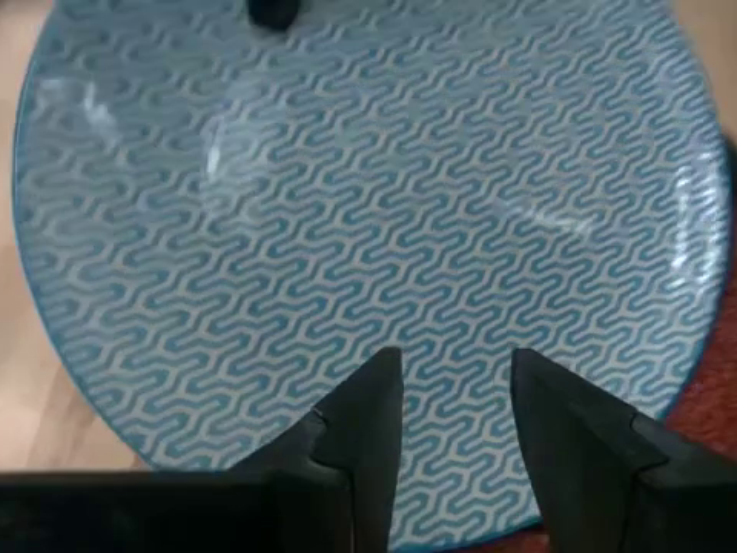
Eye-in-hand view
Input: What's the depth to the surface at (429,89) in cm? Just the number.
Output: 15.4
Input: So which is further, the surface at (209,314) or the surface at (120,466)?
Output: surface at (120,466)
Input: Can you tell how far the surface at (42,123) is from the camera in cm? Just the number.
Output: 14.6
